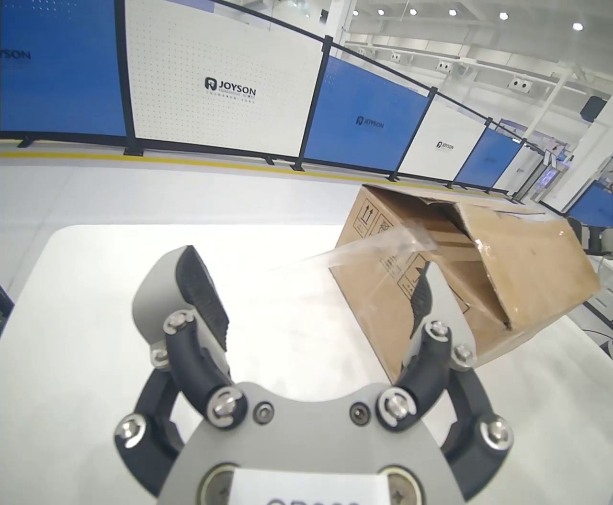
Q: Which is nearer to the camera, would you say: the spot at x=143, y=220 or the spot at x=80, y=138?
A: The spot at x=143, y=220, I think.
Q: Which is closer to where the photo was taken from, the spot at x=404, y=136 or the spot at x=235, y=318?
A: It's the spot at x=235, y=318.
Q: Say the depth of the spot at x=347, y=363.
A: Around 0.29 metres.
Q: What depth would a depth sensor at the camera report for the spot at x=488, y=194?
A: Somewhere near 4.50 metres.
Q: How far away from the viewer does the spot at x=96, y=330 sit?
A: Its depth is about 0.24 metres.
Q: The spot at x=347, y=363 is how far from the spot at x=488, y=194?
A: Somewhere around 5.64 metres.
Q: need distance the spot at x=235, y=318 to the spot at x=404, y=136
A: About 3.33 metres apart.
